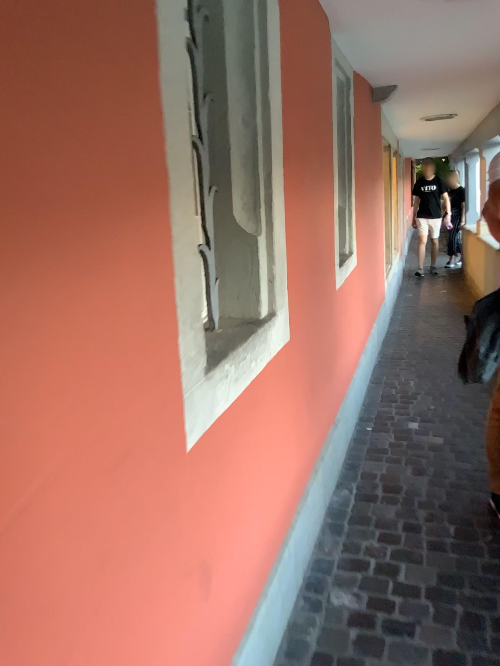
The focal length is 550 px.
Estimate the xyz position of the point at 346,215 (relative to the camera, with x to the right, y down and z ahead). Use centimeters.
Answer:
(59, -67, 337)

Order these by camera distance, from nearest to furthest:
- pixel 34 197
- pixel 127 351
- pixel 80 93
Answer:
pixel 34 197 → pixel 80 93 → pixel 127 351

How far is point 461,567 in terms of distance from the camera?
199cm

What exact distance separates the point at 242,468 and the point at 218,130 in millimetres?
957

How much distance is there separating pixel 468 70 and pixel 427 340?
2.28 meters

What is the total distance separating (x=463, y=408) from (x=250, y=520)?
2326 millimetres

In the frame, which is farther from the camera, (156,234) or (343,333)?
(343,333)

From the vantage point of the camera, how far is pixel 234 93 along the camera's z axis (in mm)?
1570

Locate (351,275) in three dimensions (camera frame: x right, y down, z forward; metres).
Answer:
(0.64, -0.31, 3.43)

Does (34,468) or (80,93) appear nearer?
(34,468)

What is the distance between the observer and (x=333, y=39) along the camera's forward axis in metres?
2.64

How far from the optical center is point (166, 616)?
3.38 feet

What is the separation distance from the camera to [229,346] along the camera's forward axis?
1436mm

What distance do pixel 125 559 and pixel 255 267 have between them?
99 centimetres

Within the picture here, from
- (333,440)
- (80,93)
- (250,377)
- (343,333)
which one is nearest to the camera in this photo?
(80,93)

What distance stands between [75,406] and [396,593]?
1574 millimetres

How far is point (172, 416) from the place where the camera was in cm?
103

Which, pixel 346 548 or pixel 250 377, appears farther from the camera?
pixel 346 548

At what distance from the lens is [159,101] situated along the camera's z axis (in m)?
0.93

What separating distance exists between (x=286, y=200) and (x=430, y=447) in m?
1.72

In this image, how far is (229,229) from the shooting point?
1663 mm

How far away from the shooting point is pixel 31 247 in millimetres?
647

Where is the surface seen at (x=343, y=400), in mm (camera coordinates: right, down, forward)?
(524, 414, 3055)
